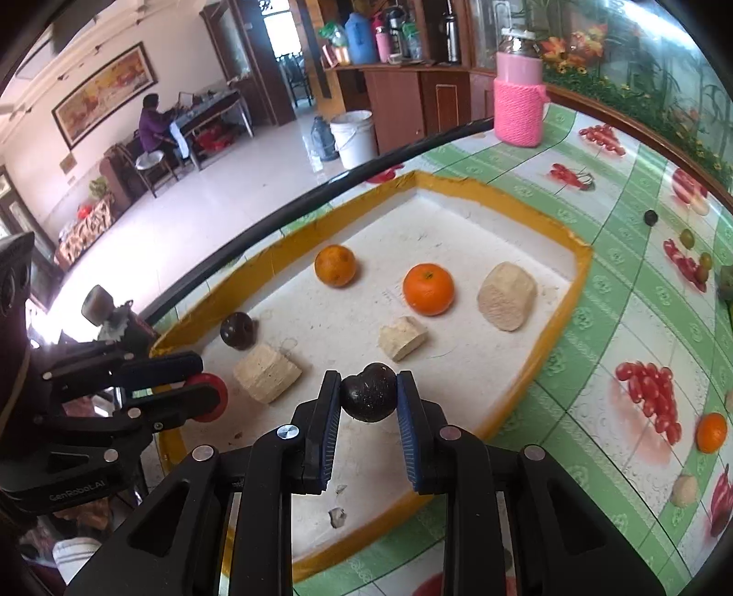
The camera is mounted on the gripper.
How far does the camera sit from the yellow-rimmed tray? The camera is 151 millimetres from the yellow-rimmed tray.
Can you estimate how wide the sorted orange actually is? I'd put it at 35 millimetres.
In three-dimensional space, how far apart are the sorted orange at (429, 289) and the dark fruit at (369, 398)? That's roughly 89 millimetres.
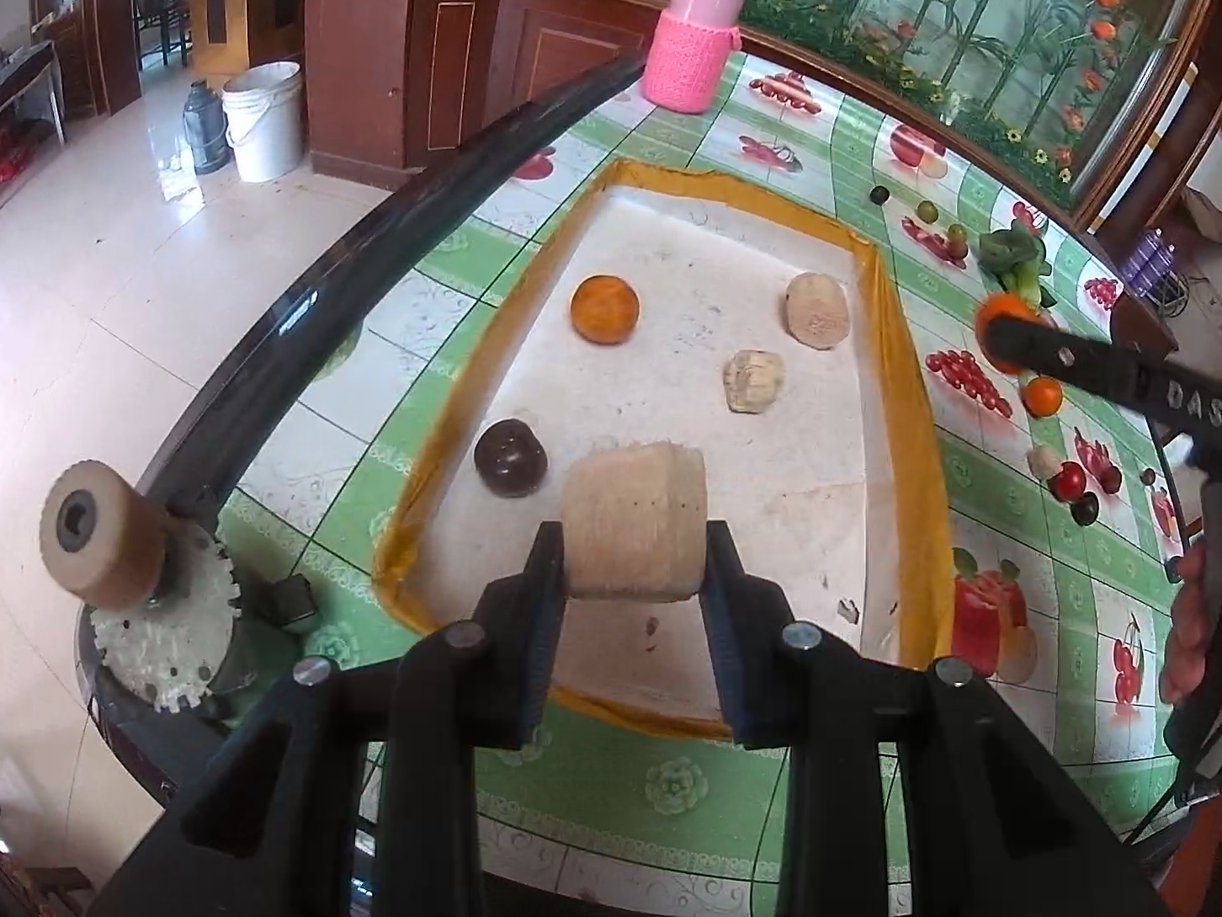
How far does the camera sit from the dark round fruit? The camera is 179 millimetres from the dark round fruit.
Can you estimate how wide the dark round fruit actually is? I'd put it at 25 millimetres.
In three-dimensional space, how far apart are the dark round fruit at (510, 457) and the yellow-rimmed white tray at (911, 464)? That's roughly 174 millimetres.
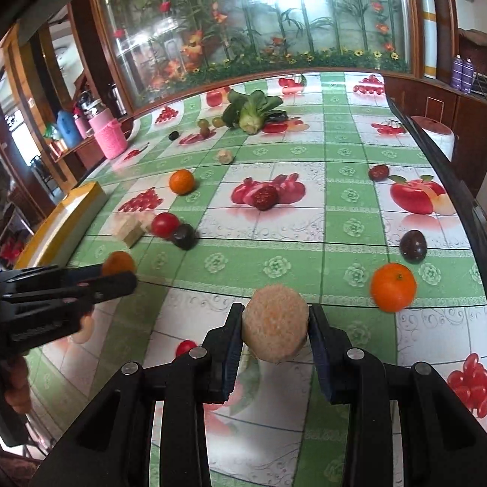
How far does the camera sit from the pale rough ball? The camera is 103 millimetres from the pale rough ball.
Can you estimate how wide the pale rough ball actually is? I'd put it at 32 millimetres.
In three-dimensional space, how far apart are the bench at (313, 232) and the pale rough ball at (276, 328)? That's roughly 127 millimetres.
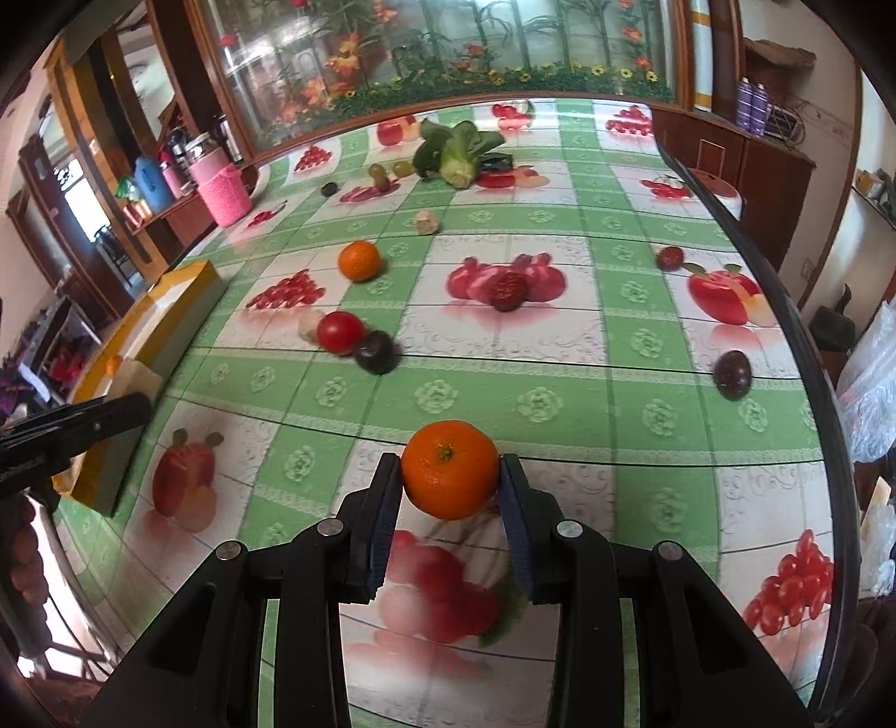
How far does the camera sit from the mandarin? The camera is 107 millimetres from the mandarin.
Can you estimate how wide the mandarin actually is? I'd put it at 33 millimetres.
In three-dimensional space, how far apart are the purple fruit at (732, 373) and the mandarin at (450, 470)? That's roughly 165 millimetres.
